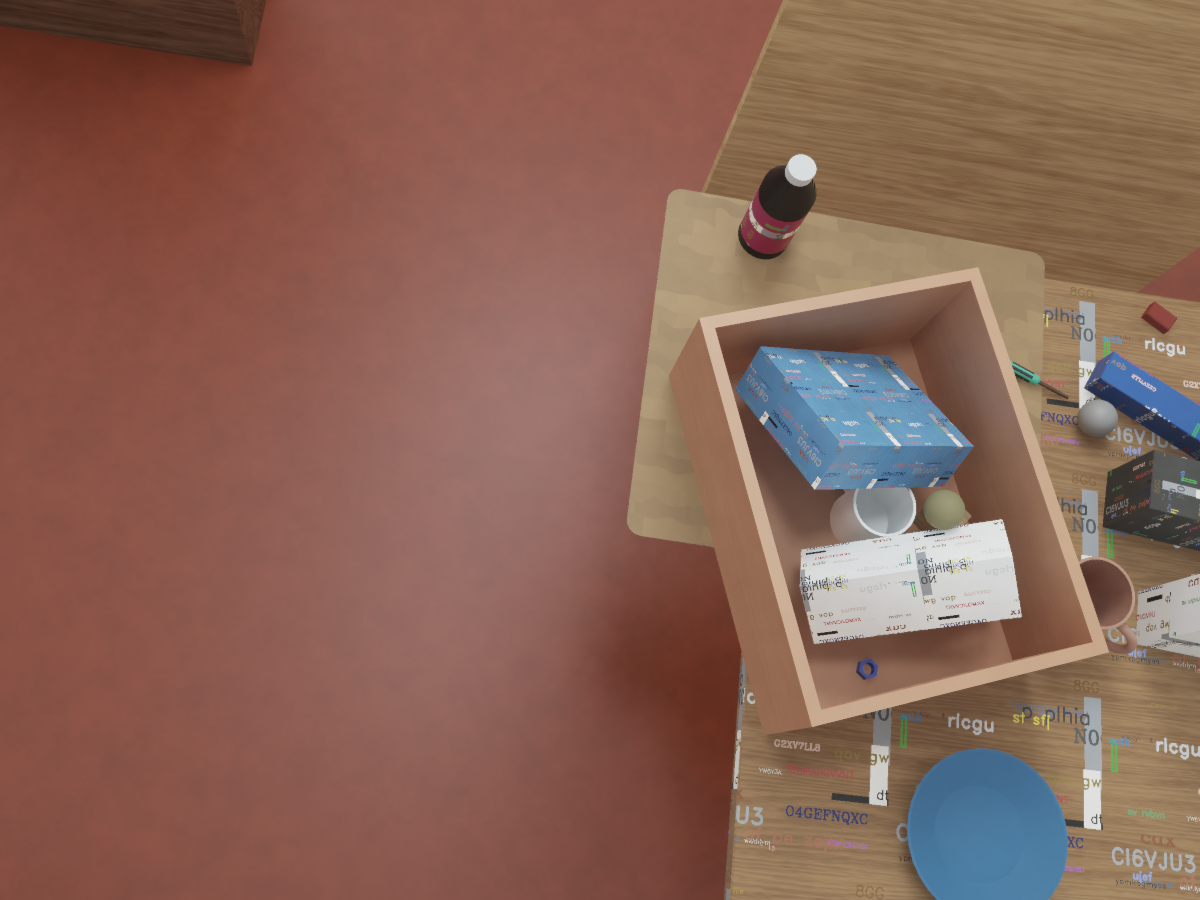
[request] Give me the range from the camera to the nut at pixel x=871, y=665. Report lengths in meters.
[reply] 1.26m
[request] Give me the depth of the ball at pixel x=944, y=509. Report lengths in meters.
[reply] 1.16m
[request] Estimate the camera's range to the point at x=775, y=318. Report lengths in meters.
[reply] 1.18m
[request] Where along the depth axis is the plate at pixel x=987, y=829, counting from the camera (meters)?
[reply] 1.23m
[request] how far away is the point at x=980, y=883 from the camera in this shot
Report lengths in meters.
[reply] 1.21m
